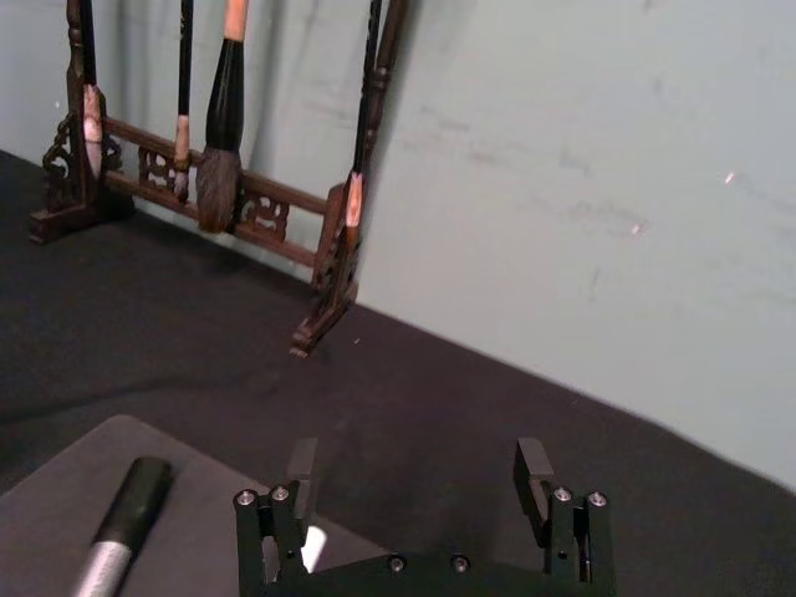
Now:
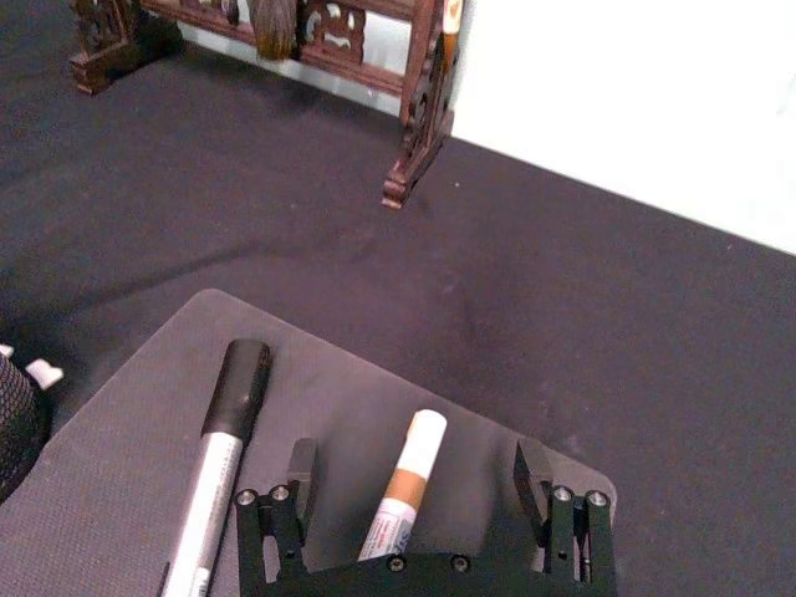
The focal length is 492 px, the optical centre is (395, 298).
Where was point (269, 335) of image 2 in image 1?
[172, 457]
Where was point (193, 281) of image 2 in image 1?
[107, 408]
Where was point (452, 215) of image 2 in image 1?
[349, 365]
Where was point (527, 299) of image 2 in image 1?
[408, 436]
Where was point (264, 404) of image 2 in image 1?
[156, 522]
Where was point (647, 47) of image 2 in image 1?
[497, 248]
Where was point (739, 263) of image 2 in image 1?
[582, 413]
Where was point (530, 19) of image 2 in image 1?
[414, 221]
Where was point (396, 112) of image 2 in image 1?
[308, 279]
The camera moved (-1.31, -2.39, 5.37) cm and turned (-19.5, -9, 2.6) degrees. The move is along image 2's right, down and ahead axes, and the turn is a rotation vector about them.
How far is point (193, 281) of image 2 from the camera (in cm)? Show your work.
In image 1: (107, 408)
Lens distortion: small
Corrected for the turn = (107, 408) rotated by (19.5, 9, -2.6) degrees = (209, 247)
Parallax in y = 247 - 281 = -34 px
Pixels from centre = 247 - 298 = -51 px
Depth = (focal length * move down - pixels from centre * move ahead) / parallax = (492 * (-2.39) - (-51) * 5.37) / (-34) = (-1175.88 - (-273.87)) / (-34) = -902.01 / (-34) = 26.5 cm
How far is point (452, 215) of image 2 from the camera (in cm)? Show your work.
In image 1: (349, 365)
Lens distortion: small
Corrected for the turn = (349, 365) rotated by (19.5, 9, -2.6) degrees = (426, 196)
Parallax in x = 426 - 452 = -26 px
Pixels from centre = 426 - 395 = 31 px
Depth = (focal length * move right - pixels from centre * move ahead) / parallax = (492 * (-1.31) - 31 * 5.37) / (-26) = (-644.52 - 166.47) / (-26) = -810.99 / (-26) = 31.2 cm
